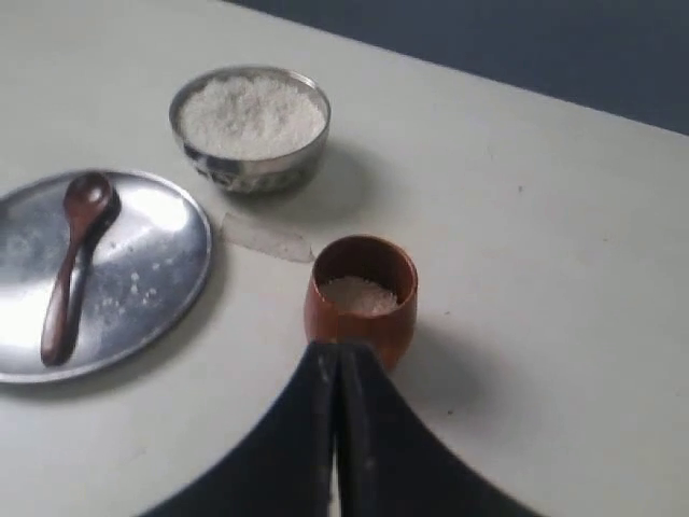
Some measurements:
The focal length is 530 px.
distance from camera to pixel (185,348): 0.37 m
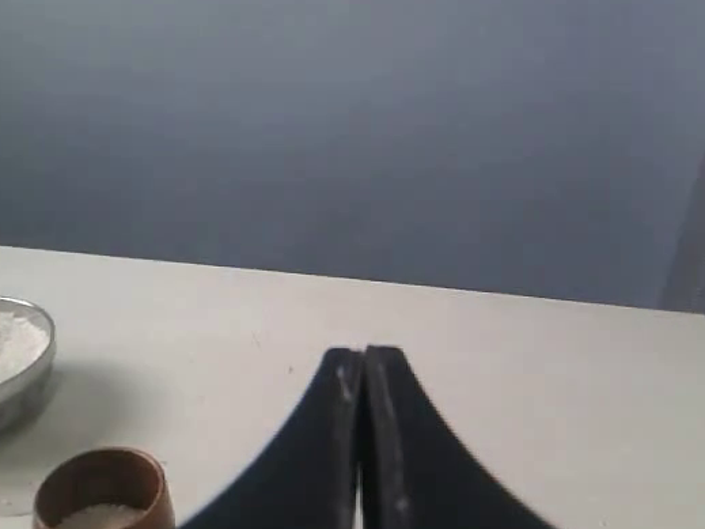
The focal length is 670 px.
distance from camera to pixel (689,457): 0.54 m
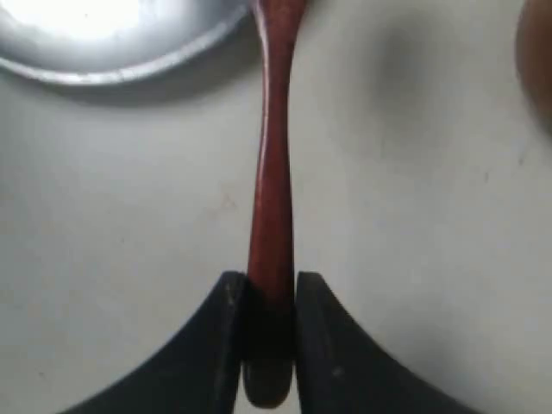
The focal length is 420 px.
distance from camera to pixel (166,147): 0.19 m
